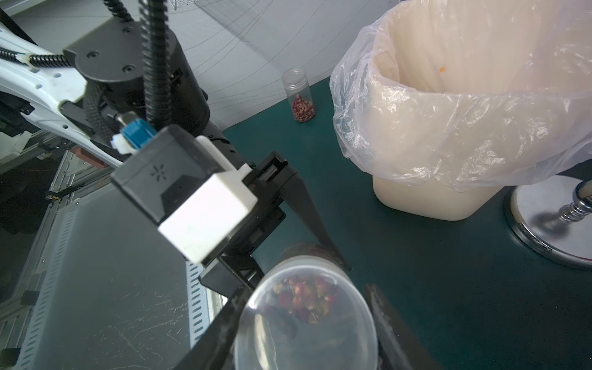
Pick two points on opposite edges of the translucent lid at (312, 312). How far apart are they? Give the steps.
True span ≈ 4.8 cm
Edge pixels: (242, 312), (370, 312)
Apparent span = 370 − 242 = 128 px
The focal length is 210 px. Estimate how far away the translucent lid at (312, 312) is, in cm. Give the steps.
Depth = focal length × true span / apparent span = 210 × 4.8 / 128 = 7.9 cm
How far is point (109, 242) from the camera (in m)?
0.54
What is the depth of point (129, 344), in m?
0.39
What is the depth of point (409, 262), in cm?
36.7
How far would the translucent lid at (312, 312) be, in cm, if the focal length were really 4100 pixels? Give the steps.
Depth = focal length × true span / apparent span = 4100 × 4.8 / 128 = 153.8 cm
